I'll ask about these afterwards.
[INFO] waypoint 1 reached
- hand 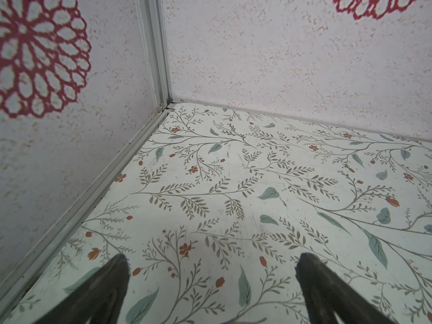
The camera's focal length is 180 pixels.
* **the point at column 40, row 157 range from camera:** 23.2cm
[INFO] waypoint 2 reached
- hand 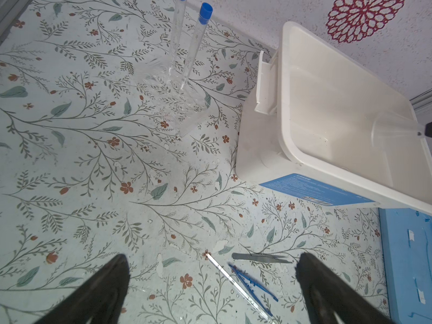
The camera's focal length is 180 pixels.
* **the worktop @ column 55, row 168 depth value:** 26.0cm
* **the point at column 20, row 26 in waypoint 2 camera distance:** 30.0cm
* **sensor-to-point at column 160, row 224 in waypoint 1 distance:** 22.0cm
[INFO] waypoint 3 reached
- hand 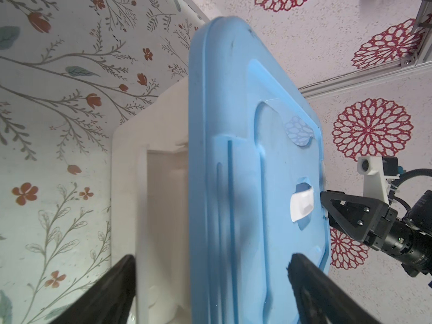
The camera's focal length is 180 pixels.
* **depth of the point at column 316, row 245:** 25.2cm
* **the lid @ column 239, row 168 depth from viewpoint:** 10.2cm
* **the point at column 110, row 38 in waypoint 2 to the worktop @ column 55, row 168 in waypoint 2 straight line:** 25.6cm
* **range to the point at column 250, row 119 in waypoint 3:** 11.5cm
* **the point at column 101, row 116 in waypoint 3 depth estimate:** 21.1cm
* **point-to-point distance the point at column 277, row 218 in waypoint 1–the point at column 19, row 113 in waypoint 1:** 32.2cm
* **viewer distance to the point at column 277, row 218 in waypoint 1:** 23.2cm
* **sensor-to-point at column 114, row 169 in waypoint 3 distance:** 20.6cm
